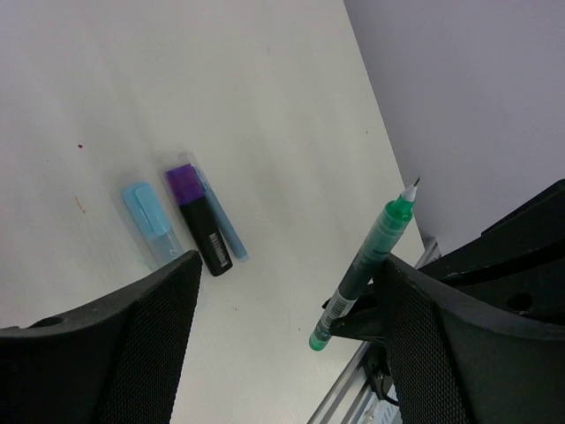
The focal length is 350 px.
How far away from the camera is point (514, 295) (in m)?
0.147

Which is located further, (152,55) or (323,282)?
(323,282)

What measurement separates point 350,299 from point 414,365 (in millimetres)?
50

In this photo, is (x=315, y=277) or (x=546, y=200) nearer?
(x=546, y=200)

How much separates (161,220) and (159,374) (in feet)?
0.640

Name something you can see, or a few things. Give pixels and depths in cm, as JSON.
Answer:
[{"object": "green pen", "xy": [375, 252], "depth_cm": 12.3}, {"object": "black-and-purple marker", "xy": [200, 220], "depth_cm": 31.2}, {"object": "light blue marker", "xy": [148, 220], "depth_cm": 27.5}, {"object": "slim bluish cap", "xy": [225, 231], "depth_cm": 34.0}]

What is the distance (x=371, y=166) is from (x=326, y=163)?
0.140 metres

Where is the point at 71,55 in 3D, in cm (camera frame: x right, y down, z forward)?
(-16.8, -12.3, 26.7)

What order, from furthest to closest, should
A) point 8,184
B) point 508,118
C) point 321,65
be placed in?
point 508,118, point 321,65, point 8,184

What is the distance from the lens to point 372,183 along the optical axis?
0.604 m

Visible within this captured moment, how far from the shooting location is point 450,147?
2.266 ft

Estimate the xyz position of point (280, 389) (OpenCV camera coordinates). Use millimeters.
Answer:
(-8, 186, 363)

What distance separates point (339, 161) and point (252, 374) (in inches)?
12.90

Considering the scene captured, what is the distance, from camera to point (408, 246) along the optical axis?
66.9 cm

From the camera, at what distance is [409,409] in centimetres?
10.4

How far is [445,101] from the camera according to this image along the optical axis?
0.668 metres

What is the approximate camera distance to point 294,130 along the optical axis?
0.462 metres

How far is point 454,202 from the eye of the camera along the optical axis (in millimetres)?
724
